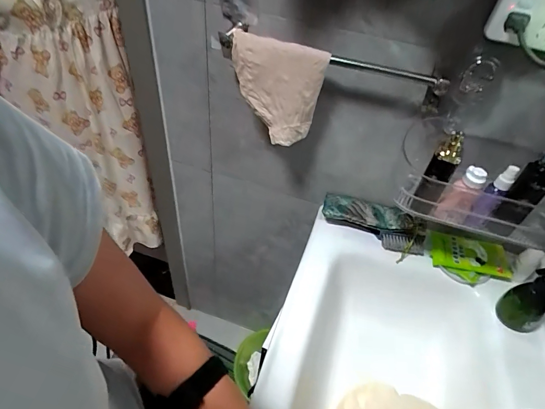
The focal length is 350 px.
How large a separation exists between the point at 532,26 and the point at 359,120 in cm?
29.7

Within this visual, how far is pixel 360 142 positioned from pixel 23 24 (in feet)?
2.57

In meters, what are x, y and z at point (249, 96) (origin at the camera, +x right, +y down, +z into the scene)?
(-0.043, -0.202, 0.651)

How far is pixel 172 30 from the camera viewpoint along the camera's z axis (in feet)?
2.25

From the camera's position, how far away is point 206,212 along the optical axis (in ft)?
3.27

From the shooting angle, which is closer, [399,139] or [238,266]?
[399,139]

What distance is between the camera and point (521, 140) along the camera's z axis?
0.65 m

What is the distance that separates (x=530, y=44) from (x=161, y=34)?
2.097ft

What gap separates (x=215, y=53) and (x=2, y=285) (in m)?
0.61

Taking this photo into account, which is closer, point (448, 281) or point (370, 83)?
point (370, 83)

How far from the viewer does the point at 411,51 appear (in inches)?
23.99

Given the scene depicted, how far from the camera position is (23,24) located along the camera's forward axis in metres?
0.77

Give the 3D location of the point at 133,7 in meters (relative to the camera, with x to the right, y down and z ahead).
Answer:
(-0.272, -0.386, 0.679)

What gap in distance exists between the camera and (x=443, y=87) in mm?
552

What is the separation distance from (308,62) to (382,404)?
0.61 m

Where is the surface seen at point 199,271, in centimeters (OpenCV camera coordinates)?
(-25.1, 22.8, 118.9)

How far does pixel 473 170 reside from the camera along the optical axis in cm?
54.7

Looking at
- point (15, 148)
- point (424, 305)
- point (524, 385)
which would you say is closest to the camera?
point (15, 148)

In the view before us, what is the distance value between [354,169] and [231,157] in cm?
29.3

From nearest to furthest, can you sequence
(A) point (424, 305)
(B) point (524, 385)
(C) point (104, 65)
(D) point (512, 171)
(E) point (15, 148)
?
(E) point (15, 148) < (D) point (512, 171) < (B) point (524, 385) < (A) point (424, 305) < (C) point (104, 65)

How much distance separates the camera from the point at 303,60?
1.849 feet

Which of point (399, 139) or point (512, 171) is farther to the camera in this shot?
point (399, 139)

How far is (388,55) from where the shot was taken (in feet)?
2.07
